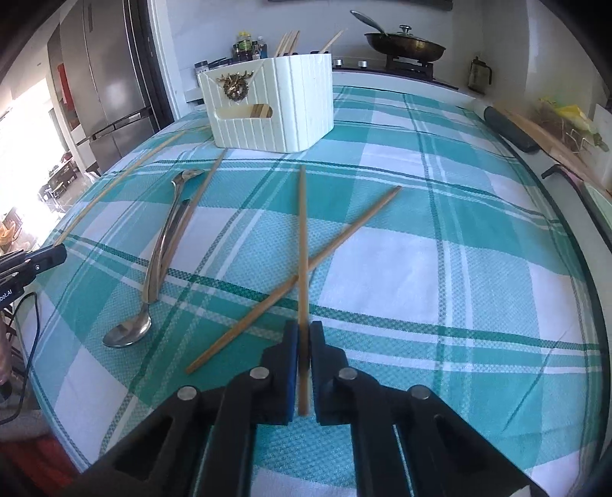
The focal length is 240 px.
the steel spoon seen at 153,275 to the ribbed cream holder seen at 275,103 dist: 21.6 centimeters.
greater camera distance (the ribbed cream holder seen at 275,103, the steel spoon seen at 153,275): The ribbed cream holder.
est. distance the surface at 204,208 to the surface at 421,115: 47.0 centimeters.
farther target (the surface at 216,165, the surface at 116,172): The surface at 116,172.
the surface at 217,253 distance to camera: 17.3 centimeters.
